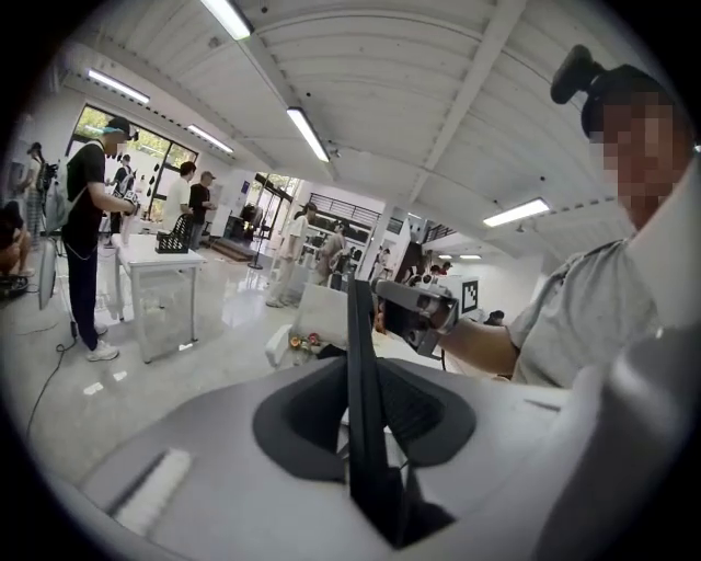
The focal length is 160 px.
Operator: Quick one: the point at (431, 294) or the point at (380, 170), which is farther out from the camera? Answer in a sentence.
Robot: Seen from the camera, of the point at (380, 170) and the point at (431, 294) the further one is the point at (380, 170).
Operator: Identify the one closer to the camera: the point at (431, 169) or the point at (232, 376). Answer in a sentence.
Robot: Of the point at (431, 169) and the point at (232, 376), the one in front from the camera's view is the point at (232, 376).
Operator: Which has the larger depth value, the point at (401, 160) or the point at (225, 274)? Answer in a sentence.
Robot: Measured from the camera, the farther of the point at (401, 160) and the point at (225, 274) is the point at (225, 274).
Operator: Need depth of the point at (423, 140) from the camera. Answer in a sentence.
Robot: The z-distance from the camera to the point at (423, 140) is 1.68 m.
